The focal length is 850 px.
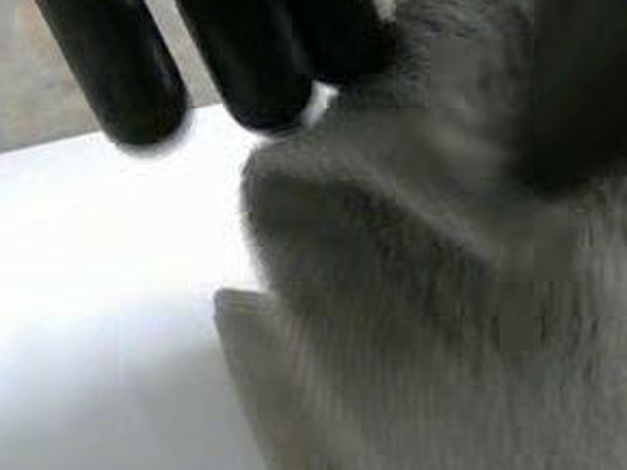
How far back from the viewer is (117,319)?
24.9 centimetres

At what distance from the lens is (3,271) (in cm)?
30.2

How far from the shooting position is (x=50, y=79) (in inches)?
18.97

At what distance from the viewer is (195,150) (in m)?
0.413

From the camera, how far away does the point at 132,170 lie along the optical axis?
402 millimetres

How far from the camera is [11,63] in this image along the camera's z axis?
47.3 cm

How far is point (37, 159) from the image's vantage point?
1.498 feet

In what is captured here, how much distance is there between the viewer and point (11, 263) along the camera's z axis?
0.308m

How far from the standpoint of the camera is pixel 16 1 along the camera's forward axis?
46.4 centimetres
